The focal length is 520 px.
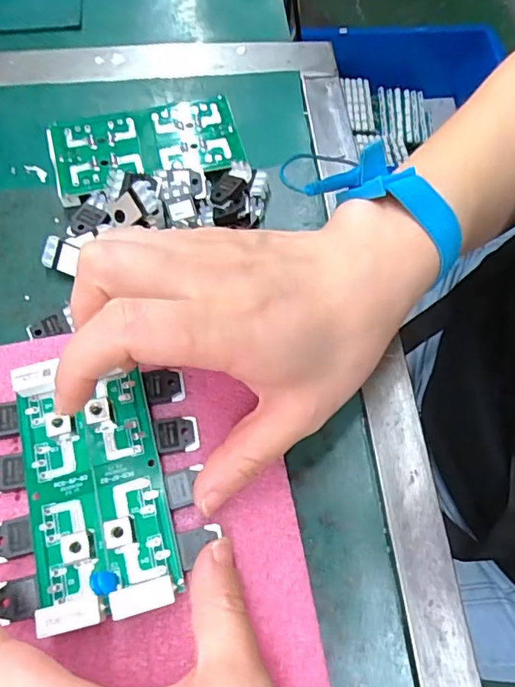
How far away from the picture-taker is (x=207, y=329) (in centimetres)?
17.9

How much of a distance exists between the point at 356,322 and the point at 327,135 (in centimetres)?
16.9

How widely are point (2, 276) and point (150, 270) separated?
0.14 metres

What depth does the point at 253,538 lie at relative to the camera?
209mm

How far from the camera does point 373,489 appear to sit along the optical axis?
9.12 inches

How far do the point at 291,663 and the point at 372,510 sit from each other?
73mm

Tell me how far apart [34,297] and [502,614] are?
388 mm

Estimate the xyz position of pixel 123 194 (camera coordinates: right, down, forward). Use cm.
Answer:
(-6.8, -7.5, 27.4)

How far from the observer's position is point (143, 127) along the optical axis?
0.31 meters

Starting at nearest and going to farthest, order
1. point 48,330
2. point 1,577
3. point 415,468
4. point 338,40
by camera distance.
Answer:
1. point 1,577
2. point 415,468
3. point 48,330
4. point 338,40

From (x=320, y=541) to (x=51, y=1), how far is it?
1.246 feet

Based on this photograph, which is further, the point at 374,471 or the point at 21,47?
the point at 21,47

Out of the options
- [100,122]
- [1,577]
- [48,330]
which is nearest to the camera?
[1,577]

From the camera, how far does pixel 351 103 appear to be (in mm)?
1235

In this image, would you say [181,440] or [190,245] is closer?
[190,245]

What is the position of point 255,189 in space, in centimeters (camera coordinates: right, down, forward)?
(0.0, -8.5, 29.6)

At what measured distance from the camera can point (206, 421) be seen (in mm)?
231

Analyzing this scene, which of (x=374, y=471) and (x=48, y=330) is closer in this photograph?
(x=374, y=471)

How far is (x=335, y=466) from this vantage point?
0.24 m

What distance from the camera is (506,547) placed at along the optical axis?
12.95 inches

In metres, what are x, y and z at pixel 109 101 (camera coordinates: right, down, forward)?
(-0.090, -0.147, 0.332)

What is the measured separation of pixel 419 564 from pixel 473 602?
0.698ft

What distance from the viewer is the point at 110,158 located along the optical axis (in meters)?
0.30
